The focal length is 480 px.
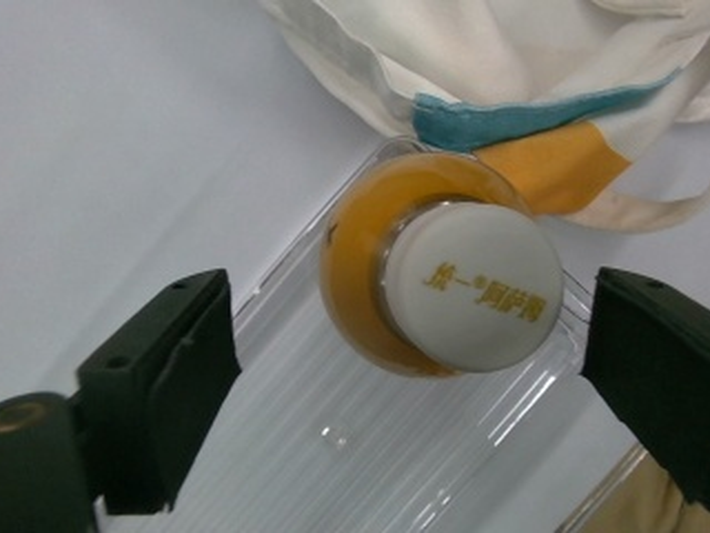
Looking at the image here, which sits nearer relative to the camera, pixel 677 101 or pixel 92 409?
pixel 92 409

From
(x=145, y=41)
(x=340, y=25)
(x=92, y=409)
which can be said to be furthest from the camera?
(x=145, y=41)

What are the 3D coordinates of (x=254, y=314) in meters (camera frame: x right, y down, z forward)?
(-0.052, 0.025, 0.251)

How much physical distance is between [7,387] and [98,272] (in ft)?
0.253

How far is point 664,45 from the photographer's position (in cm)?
17.3

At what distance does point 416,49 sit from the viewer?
0.186 metres

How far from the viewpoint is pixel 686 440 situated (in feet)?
0.233

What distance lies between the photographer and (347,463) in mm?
258

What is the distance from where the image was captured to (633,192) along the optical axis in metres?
0.252

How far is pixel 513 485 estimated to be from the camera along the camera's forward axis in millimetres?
263

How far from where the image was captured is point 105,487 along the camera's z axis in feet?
0.221

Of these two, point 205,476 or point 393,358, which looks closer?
point 393,358

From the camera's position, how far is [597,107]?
0.531 ft

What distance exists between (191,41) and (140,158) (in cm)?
6.4

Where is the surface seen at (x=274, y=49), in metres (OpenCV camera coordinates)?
(-0.040, -0.109, 0.242)

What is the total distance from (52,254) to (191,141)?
9.1 centimetres

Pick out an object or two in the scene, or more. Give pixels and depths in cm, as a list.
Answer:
- orange bottle (398, 260): 8.5 cm
- white cap (471, 287): 8.3 cm

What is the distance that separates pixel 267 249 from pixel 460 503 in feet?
0.568
